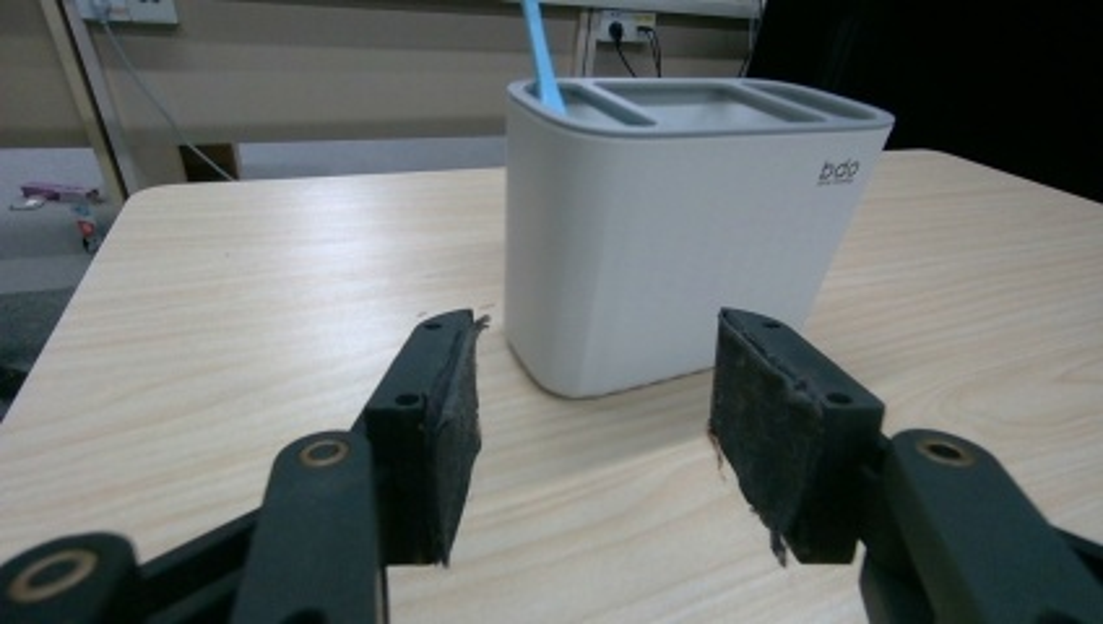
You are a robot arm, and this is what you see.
1. I'm wondering whether the matte white plastic holder is less wide than 7 centimetres. Yes or no?
no
2. I'd like the distance from the camera to the matte white plastic holder.
about 18.6 centimetres
